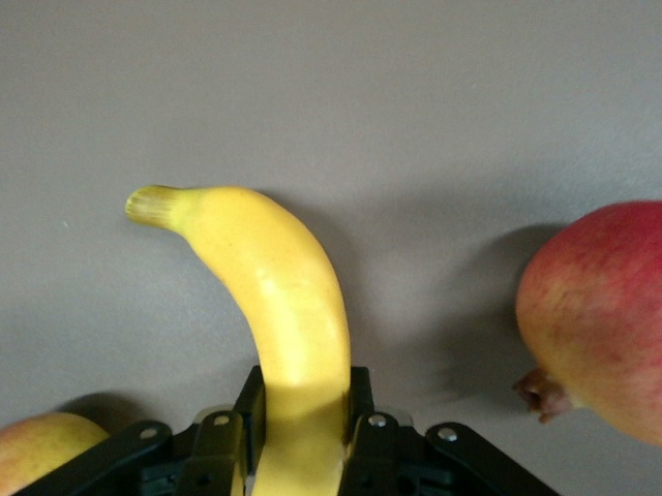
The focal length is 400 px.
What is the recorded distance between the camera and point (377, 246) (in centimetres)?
17.6

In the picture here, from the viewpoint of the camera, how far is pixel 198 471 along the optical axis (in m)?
0.088

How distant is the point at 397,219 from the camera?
0.176 m

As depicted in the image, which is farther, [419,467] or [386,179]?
[386,179]

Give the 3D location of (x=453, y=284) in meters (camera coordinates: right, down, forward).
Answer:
(0.051, 0.014, 0.172)

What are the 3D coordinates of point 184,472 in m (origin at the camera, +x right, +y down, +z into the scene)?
(-0.033, 0.049, 0.088)

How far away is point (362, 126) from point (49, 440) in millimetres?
179

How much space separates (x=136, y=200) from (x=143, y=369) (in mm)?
80

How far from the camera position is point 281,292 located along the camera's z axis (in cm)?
13.6

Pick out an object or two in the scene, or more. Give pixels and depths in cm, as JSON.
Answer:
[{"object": "red-yellow mango", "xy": [41, 450], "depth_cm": 15.0}, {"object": "yellow banana", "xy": [290, 300], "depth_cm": 13.6}, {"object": "pinkish-red round fruit", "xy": [600, 320], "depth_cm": 10.9}]

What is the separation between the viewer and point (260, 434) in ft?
0.456

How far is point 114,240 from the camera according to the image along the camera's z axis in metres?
0.190

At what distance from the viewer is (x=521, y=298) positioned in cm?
13.8

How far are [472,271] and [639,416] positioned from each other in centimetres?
7.6

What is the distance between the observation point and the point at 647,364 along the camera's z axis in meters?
0.102

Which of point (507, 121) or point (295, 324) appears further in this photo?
point (507, 121)

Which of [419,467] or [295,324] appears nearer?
[419,467]

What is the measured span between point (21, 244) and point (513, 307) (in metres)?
0.232
